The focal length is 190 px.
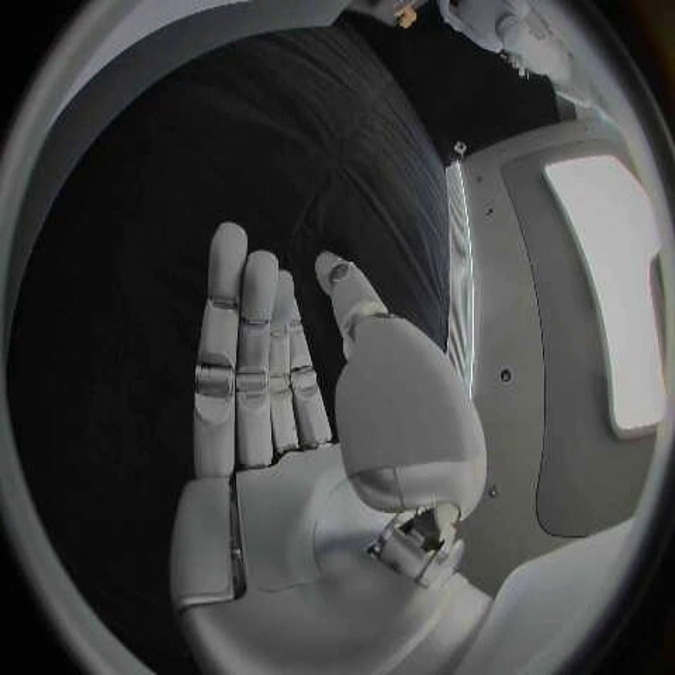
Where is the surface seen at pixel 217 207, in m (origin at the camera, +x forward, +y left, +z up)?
(0.449, 0.341, 0.308)

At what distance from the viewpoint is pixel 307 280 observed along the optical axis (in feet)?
2.057

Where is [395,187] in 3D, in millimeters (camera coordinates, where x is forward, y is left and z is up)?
(1068, -420, 795)

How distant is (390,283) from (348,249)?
0.949ft

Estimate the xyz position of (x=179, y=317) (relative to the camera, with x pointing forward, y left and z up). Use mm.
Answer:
(379, 382, 40)

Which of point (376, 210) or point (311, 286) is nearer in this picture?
point (311, 286)

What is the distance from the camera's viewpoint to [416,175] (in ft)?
4.358

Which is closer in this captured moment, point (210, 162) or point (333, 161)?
point (210, 162)

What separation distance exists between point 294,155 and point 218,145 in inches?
11.85

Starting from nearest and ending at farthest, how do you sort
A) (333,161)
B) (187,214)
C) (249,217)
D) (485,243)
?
1. (187,214)
2. (249,217)
3. (333,161)
4. (485,243)

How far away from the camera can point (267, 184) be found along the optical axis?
551 mm

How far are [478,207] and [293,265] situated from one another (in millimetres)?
2293

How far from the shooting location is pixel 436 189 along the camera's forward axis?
5.308 ft

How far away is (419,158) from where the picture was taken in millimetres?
1437

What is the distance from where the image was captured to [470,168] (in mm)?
1736

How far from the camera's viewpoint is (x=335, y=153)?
29.88 inches

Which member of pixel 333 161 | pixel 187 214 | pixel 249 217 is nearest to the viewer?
pixel 187 214

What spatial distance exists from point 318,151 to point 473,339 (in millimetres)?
1648

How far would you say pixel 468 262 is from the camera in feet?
5.182

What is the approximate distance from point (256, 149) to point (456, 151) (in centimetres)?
282.1

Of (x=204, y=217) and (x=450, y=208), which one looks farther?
(x=450, y=208)

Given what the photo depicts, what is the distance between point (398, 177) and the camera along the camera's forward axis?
1110 millimetres

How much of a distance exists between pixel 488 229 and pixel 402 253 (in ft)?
4.577
